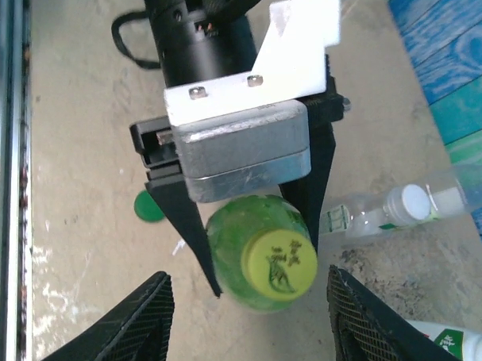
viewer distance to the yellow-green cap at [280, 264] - 5 in
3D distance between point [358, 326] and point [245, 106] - 3 in
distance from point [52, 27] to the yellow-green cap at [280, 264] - 17 in
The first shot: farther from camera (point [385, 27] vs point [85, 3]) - point [385, 27]
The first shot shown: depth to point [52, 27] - 16 in
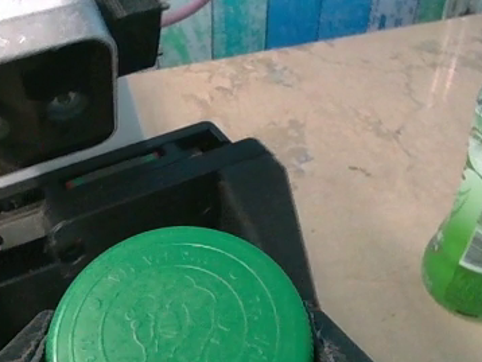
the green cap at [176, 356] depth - 3 in
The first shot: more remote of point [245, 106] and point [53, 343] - point [53, 343]
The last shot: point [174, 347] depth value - 3 in
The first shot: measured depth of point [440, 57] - 25 in
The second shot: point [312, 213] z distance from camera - 19 in
